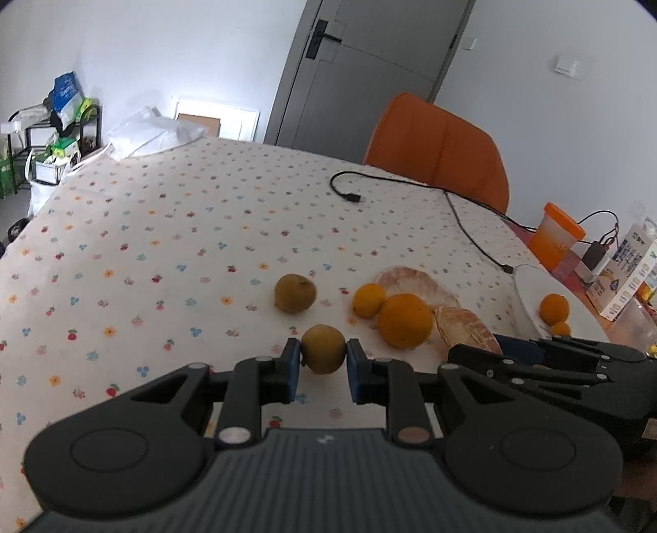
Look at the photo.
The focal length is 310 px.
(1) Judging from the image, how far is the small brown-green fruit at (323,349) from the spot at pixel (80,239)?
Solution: 208 mm
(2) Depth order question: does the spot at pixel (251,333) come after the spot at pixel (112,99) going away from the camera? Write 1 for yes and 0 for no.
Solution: 0
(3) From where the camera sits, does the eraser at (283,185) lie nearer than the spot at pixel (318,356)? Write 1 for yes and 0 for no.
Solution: eraser not visible
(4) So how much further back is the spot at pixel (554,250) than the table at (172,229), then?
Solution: 223 mm
